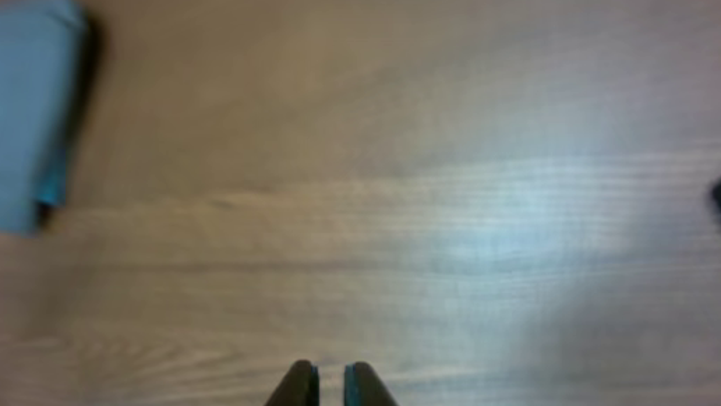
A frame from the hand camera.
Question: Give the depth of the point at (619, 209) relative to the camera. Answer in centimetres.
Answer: 34

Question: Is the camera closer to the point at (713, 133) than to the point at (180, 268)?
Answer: yes

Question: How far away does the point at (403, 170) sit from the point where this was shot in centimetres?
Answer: 41

